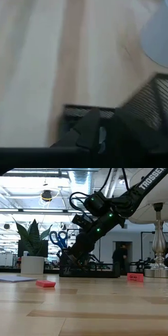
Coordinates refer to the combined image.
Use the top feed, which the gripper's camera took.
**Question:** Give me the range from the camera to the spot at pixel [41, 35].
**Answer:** 9.1 in from the camera.

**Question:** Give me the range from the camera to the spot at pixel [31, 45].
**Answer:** 8.6 in from the camera.

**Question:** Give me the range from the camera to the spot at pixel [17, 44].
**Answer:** 8.4 in from the camera.

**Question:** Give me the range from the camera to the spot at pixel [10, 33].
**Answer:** 8.7 in from the camera.

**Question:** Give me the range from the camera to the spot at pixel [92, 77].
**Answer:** 8.6 in from the camera.

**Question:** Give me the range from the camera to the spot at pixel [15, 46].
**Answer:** 8.4 in from the camera.

